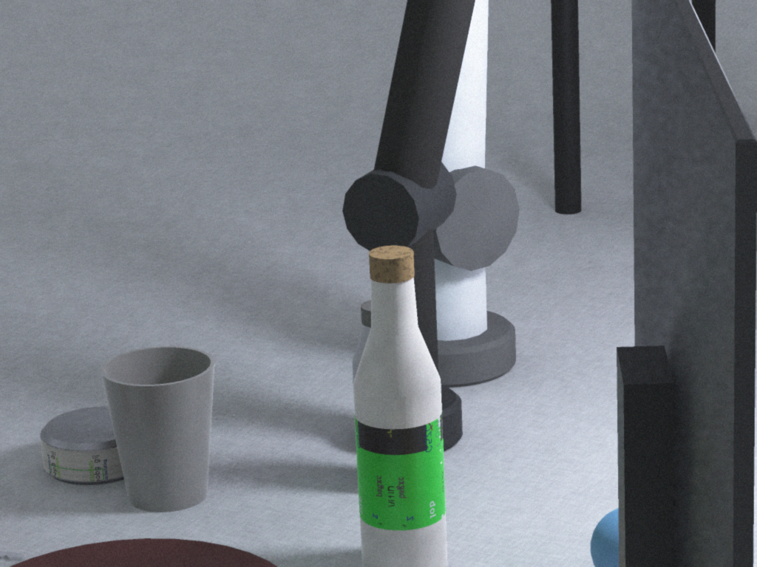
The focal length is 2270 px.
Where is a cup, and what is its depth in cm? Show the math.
Location: (162, 424)
Edges: (157, 346), (157, 511)
Size in the image = 511 - 346 = 165 px
Real size ≈ 12.8 cm
Distance = focal length × real size / size in the image = 2270 × 12.8 / 165 = 176.1 cm
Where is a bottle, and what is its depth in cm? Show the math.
Location: (398, 427)
Edges: (354, 408), (440, 405)
Size in the image = √((440 - 354)² + (408 - 405)²) = 86 px
Real size ≈ 5.9 cm
Distance = focal length × real size / size in the image = 2270 × 5.9 / 86 = 155.7 cm
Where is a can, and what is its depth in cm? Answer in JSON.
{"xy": [81, 447], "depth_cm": 174.2}
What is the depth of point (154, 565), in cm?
157.9
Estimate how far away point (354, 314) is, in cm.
210.8
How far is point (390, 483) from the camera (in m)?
1.544
